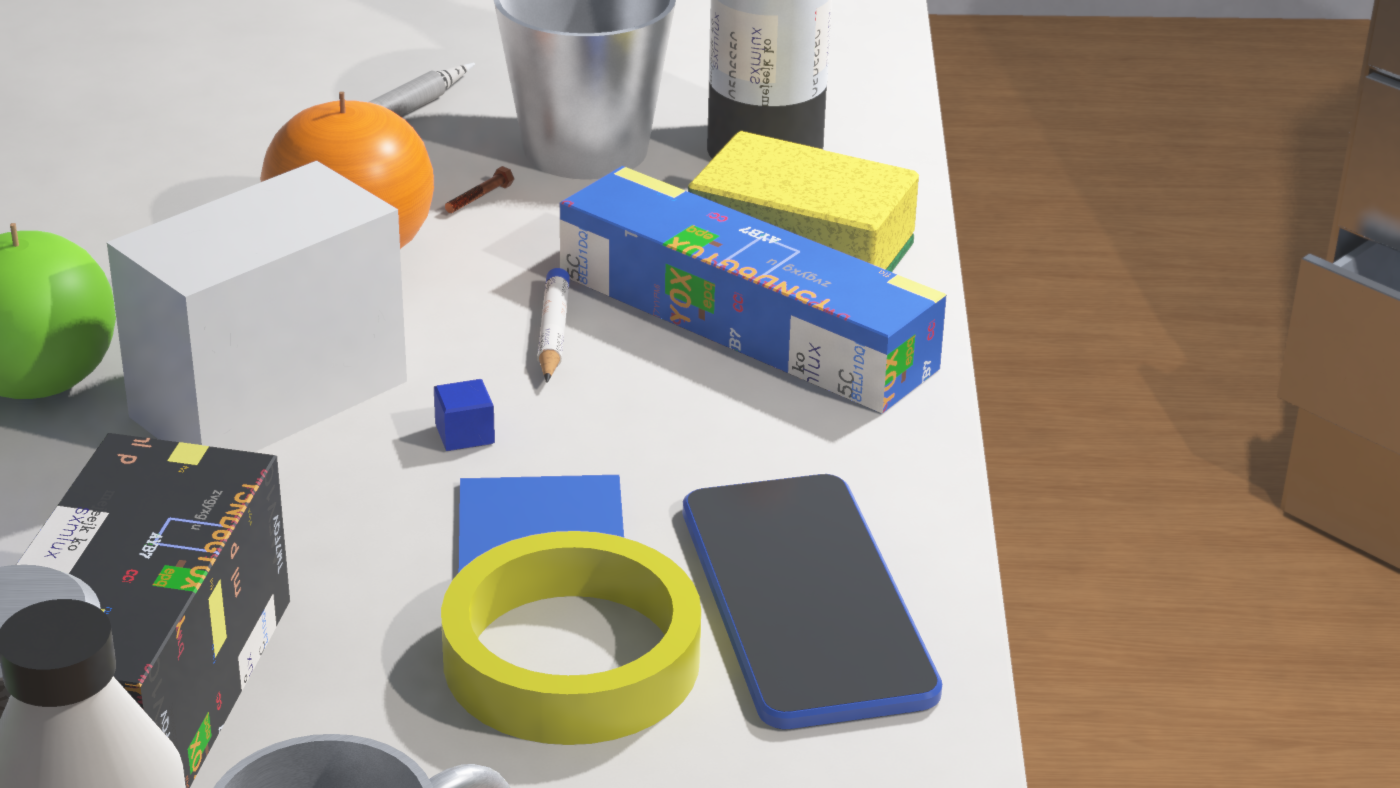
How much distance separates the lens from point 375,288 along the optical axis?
3.477ft

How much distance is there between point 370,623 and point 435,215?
316 millimetres

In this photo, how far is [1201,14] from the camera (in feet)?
10.657

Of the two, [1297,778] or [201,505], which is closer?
[201,505]

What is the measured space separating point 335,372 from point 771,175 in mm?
240

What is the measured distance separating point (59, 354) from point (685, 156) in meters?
0.363

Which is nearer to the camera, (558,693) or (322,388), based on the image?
(558,693)

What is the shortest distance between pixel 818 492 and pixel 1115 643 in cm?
121.2

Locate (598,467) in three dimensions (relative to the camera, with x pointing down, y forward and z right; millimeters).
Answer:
(31, 1046, -43)

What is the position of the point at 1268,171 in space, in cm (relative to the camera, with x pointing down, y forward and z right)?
(-25.9, 290.3, 66.1)

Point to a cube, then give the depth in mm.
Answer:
(464,414), 1045 mm

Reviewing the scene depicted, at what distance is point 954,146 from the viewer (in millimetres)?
2939

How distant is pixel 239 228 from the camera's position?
3.392 ft

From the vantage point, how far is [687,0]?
4.700 ft

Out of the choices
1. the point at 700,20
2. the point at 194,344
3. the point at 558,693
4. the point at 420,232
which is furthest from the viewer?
the point at 700,20

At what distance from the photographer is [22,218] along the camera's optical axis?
1210 millimetres

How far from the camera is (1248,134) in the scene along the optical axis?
2.979 m

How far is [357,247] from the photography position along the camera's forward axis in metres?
1.042
